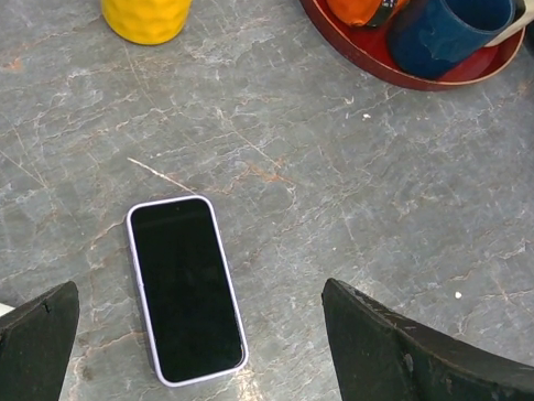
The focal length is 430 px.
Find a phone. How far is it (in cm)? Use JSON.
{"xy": [185, 289], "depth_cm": 35.3}
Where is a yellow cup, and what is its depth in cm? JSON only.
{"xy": [146, 2], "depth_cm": 36.3}
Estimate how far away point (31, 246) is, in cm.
34.7
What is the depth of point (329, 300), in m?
0.14
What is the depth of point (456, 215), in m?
0.45
